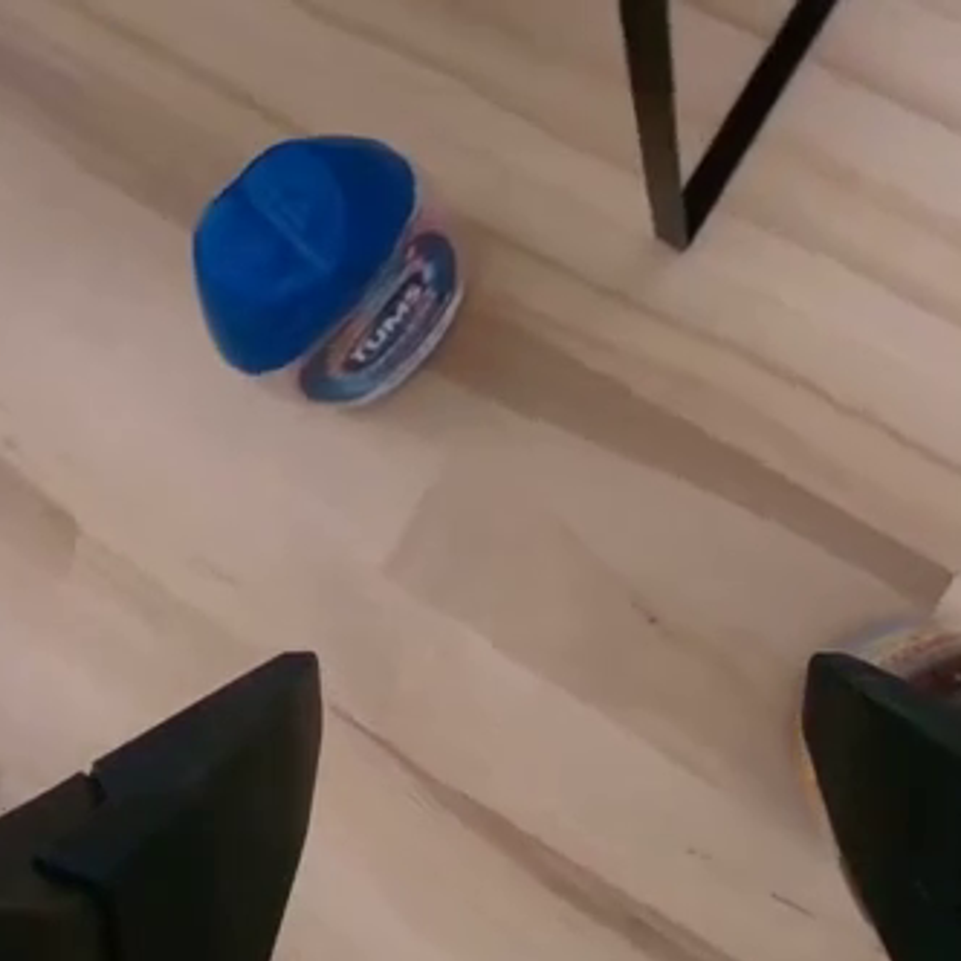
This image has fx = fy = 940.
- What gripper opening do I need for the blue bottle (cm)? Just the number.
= 6.6
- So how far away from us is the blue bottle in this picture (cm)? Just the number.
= 23.3
